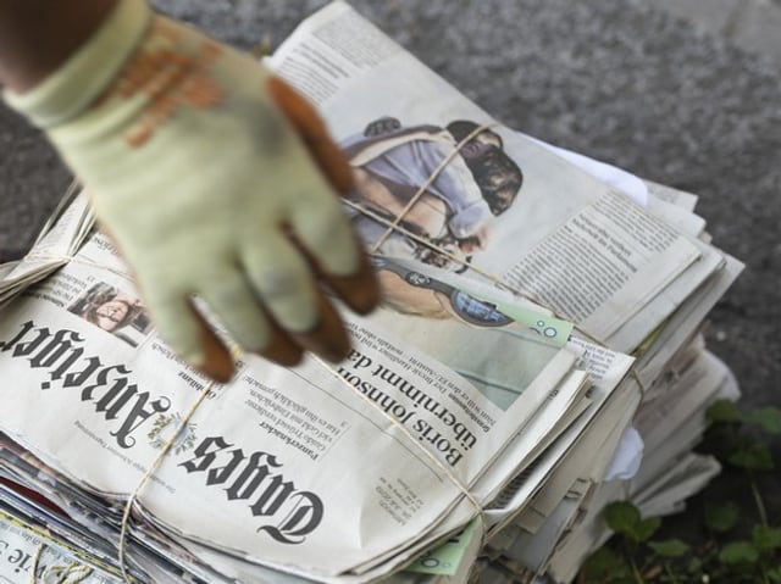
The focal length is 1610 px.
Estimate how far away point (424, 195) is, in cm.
98.6
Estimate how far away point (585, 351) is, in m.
0.900
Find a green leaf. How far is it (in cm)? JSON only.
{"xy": [753, 457], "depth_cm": 113.4}
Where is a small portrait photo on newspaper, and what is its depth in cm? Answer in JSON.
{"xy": [114, 312], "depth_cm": 89.1}
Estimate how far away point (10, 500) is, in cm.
88.8
